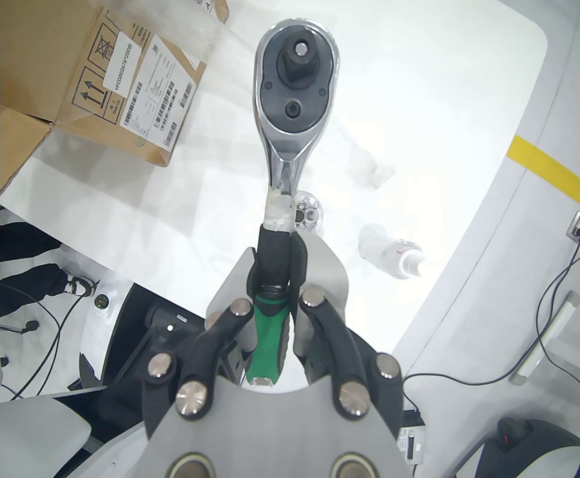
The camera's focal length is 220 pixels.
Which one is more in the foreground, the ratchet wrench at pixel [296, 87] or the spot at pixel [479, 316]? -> The ratchet wrench at pixel [296, 87]
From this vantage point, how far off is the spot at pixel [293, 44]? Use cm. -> Approx. 7.5 cm
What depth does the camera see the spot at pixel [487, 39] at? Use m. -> Approx. 0.248 m
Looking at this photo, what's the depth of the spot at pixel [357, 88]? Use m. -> Approx. 0.282 m
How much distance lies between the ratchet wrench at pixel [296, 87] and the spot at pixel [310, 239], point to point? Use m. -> Approx. 0.070 m
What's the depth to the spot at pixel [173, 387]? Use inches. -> Approx. 2.6 in
